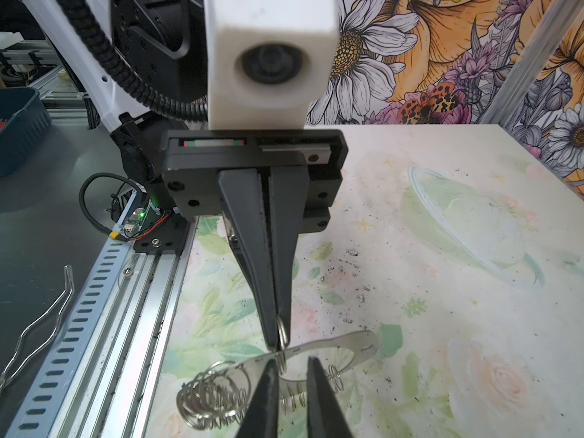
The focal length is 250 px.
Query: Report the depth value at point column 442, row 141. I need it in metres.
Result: ~0.590 metres.
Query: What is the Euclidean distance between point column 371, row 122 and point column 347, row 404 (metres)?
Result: ~0.639 metres.
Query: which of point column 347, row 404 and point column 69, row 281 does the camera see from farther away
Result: Point column 69, row 281.
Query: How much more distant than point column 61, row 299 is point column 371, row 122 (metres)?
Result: ~0.378 metres.
